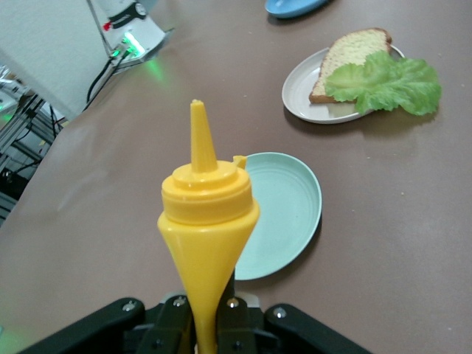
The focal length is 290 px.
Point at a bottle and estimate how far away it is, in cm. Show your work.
Position in the image: (209, 217)
Edge pixels: (161, 215), (246, 241)
Span in pixels = √((246 − 161)² + (241 − 215)²) = 89 px
Actual span ≈ 3.7 cm
Distance from the camera = focal length × actual span / span in pixels = 290 × 3.7 / 89 = 12.1 cm
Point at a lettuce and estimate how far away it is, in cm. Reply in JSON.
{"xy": [387, 84], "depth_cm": 41.4}
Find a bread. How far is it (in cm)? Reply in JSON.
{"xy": [355, 46], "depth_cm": 48.7}
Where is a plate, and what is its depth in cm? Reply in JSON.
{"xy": [285, 186], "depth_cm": 42.1}
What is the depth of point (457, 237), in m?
0.297
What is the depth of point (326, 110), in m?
0.477
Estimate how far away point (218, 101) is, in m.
0.641
